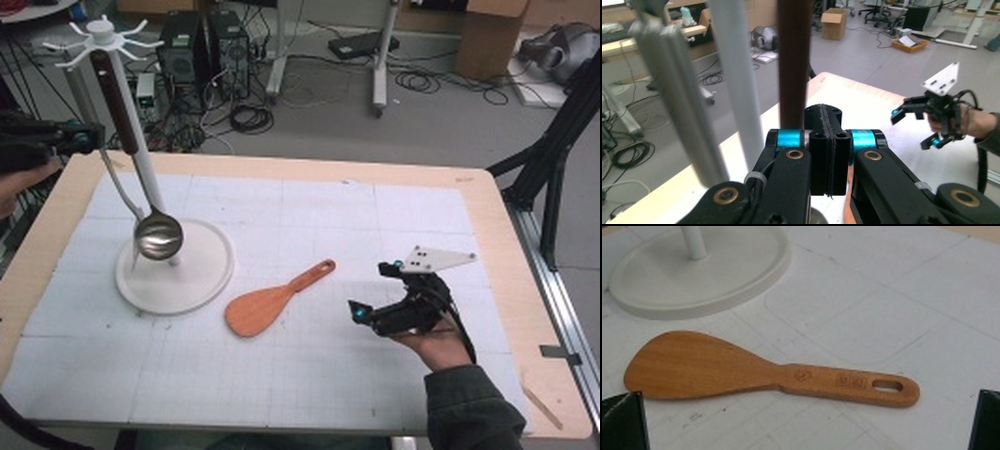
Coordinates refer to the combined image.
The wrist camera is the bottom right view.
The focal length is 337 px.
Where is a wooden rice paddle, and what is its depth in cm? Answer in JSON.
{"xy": [699, 368], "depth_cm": 26.1}
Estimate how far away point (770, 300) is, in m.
0.32
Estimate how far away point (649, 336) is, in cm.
31.2
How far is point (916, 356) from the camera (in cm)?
24.7
